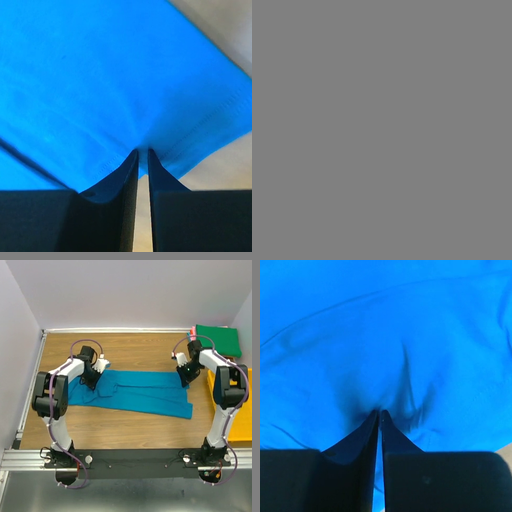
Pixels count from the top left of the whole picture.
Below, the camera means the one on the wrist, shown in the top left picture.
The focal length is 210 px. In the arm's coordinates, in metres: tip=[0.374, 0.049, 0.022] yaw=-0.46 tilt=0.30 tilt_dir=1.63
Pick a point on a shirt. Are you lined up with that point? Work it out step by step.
Shirt: pixel (96, 78)
Going straight down, the gripper lands at: (143, 151)
Offset right in the picture: about -0.028 m
Offset up in the picture: about 0.053 m
Picture right, in the arm's axes = (cos(yaw), sin(yaw)) = (cos(-0.46), sin(-0.46)) = (0.896, -0.444)
Picture up, in the arm's axes = (-sin(yaw), cos(yaw)) = (0.444, 0.896)
Move = offset right * picture right + offset up * picture up = -0.028 * (0.896, -0.444) + 0.053 * (0.444, 0.896) = (-0.002, 0.060) m
Goal = tip + move = (0.374, 0.049) + (-0.002, 0.060) = (0.372, 0.109) m
Distance to move = sqrt((-0.002)^2 + 0.060^2) = 0.060 m
Lined up (within 0.02 m)? 0.060 >= 0.02, so no
